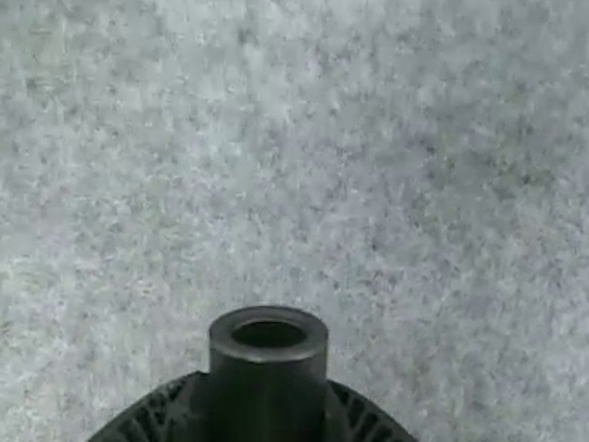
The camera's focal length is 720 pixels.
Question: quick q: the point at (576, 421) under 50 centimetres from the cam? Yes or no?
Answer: yes

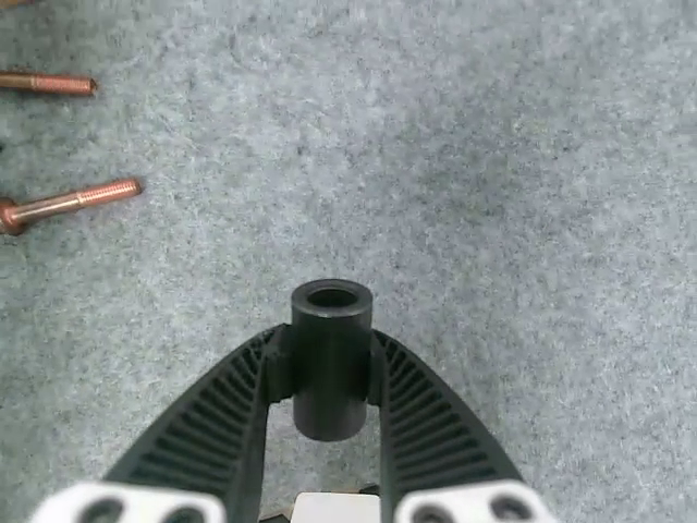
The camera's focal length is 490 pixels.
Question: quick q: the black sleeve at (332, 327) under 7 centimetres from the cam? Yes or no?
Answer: no

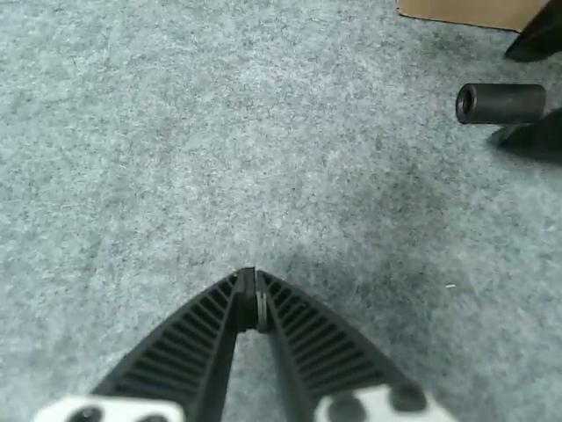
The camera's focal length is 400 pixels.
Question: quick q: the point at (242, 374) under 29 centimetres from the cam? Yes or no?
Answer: yes

